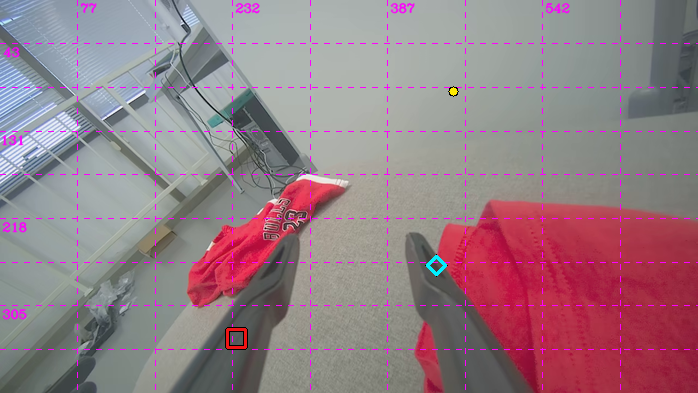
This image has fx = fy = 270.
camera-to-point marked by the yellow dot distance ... 57.9 cm
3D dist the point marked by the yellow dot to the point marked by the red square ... 65.2 cm
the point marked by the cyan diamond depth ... 8.7 cm
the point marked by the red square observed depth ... 6.3 cm
